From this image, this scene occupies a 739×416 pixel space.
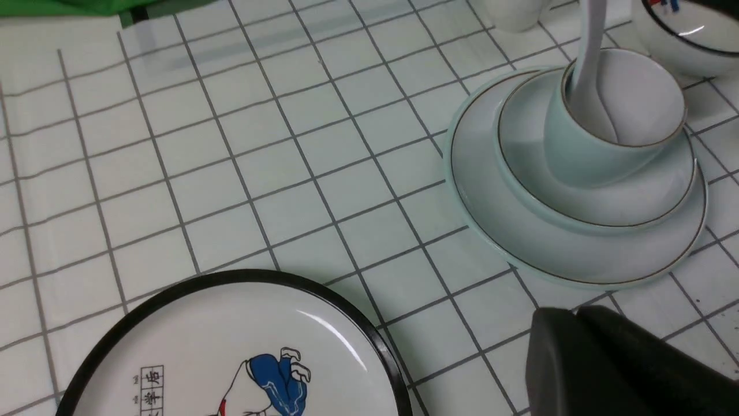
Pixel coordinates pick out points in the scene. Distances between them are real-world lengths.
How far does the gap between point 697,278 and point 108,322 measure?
1.240ft

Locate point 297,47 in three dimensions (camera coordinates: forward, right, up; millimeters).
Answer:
(428, -61, 137)

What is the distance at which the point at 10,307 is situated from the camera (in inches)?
12.63

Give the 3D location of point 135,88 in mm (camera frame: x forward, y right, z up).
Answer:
(402, -181, 97)

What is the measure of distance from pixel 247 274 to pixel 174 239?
0.221ft

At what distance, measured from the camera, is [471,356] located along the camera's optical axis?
0.318 meters

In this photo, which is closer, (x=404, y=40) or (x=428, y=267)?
(x=428, y=267)

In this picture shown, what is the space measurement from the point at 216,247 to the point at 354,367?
0.400 feet

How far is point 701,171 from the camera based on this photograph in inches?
14.64

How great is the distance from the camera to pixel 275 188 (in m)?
0.368

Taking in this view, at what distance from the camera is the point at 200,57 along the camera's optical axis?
0.418 m

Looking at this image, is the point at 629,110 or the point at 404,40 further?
the point at 404,40

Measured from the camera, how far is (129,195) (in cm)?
36.0

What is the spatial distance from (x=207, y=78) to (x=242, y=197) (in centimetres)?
11.2

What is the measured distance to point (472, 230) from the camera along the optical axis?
1.177 feet

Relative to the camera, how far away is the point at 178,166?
37.3 centimetres

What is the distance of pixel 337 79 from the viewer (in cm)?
41.6

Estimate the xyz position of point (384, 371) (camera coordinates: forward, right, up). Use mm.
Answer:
(292, 7, -88)

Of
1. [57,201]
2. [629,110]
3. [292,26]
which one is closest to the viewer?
[629,110]

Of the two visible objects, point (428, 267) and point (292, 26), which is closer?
point (428, 267)

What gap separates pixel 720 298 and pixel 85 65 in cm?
48.8

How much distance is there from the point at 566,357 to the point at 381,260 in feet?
0.827

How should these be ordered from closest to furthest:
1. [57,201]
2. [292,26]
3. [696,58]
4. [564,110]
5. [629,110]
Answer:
[564,110] < [629,110] < [57,201] < [696,58] < [292,26]
